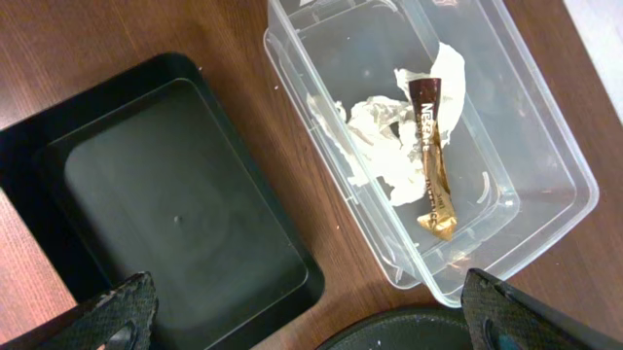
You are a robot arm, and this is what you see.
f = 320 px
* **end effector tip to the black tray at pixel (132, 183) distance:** 27.8 cm
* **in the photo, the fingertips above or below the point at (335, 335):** above
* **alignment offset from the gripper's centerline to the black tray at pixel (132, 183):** left: 17.6 cm, then down: 7.0 cm
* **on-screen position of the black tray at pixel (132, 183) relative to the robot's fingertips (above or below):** above
